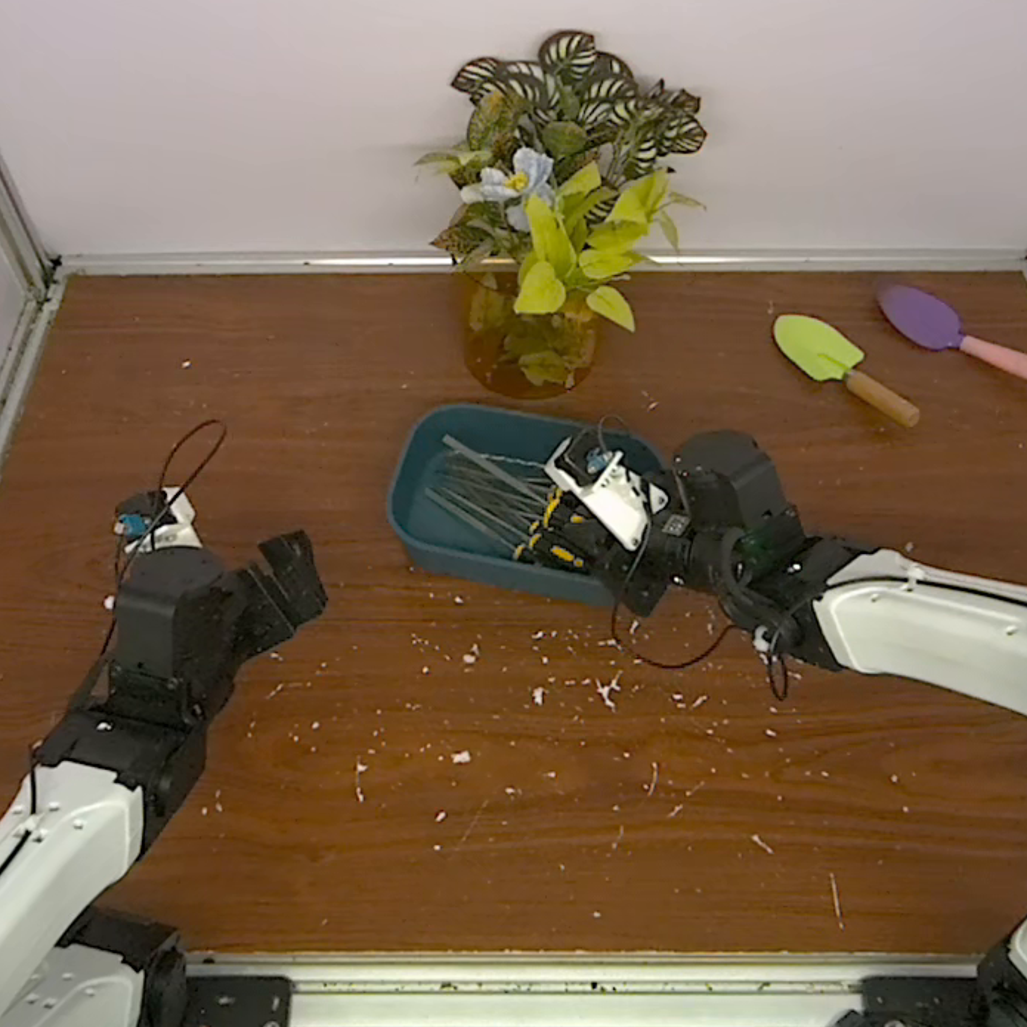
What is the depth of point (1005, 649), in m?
0.54
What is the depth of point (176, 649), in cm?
65.3
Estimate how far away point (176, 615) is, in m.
0.64
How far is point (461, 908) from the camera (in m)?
0.81
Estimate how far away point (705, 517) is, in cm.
72.9
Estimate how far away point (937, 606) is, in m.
0.59
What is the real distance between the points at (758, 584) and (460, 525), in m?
0.37
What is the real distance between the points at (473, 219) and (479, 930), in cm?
61.6
